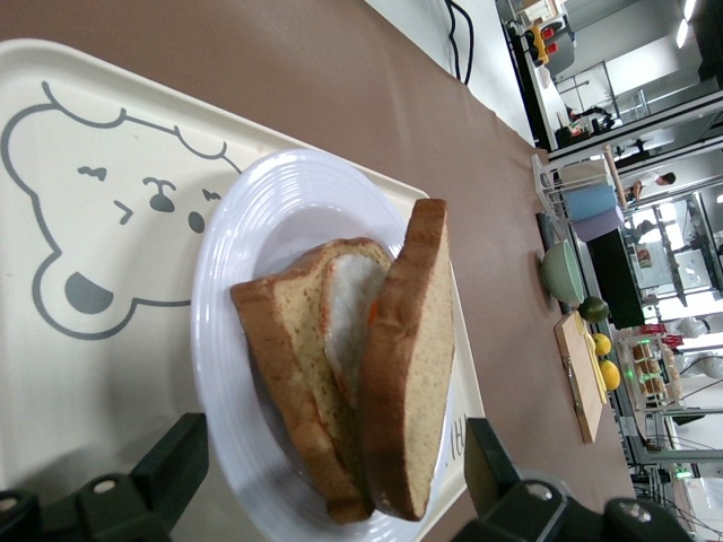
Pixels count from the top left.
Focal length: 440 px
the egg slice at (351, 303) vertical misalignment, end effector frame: up by 4.4 centimetres
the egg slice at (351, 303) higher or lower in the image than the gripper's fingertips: higher
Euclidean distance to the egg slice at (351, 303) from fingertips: 7.0 centimetres
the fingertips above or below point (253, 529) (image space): above
